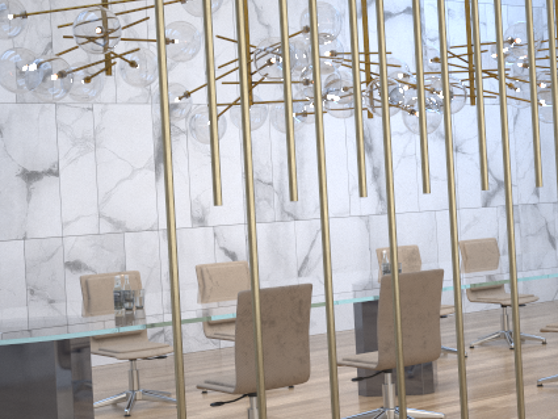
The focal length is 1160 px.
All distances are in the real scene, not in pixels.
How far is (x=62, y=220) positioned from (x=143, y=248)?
886mm

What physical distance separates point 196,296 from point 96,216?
3279 millimetres

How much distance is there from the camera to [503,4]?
14.3m

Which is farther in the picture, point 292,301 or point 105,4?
point 105,4

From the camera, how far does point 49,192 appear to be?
36.1ft

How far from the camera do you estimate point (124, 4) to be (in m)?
11.5

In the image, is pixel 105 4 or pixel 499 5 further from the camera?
pixel 105 4

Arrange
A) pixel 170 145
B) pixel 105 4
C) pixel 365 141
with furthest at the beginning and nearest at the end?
pixel 365 141 → pixel 105 4 → pixel 170 145

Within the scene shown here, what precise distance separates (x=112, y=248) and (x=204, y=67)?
2.10m

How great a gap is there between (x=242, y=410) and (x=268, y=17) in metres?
5.34

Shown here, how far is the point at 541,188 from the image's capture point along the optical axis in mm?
14599

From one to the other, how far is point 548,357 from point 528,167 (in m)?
5.04

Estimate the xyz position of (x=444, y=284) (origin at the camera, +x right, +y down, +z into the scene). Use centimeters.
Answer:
(113, 51, 793)

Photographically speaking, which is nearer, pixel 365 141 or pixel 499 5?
pixel 499 5

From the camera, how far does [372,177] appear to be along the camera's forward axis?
43.0ft

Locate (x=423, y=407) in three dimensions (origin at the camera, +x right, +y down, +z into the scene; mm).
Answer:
(990, 1356, 7950)

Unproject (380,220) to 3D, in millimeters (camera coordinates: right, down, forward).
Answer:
(1148, 119, 13152)

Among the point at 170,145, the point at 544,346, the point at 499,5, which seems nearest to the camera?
the point at 170,145

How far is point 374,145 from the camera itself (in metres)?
13.1

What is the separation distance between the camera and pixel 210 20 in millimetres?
3057

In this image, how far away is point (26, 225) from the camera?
35.7ft

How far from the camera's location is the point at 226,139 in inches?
475

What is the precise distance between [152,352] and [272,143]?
427 centimetres
